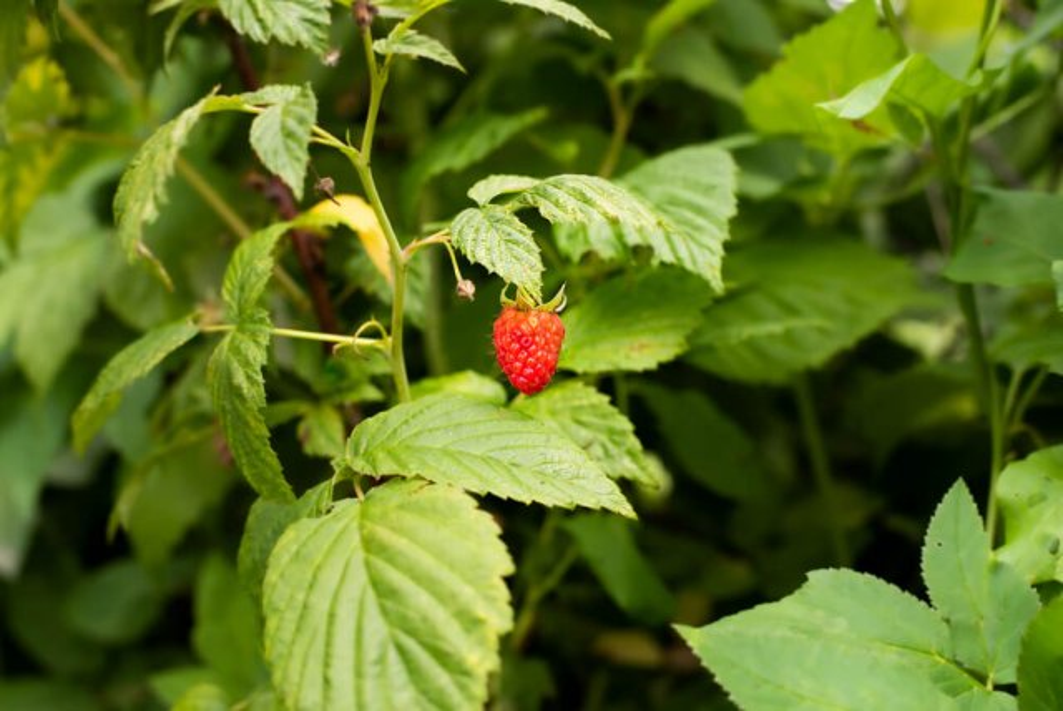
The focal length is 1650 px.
**Question:** Pick the nearer of the pale green young leaf at (482, 454) and the yellowing leaf at (357, 225).
**Answer:** The pale green young leaf

**Question:** is the raspberry fruit thinner than 0.03m across
(Y/N)
**Answer:** Y

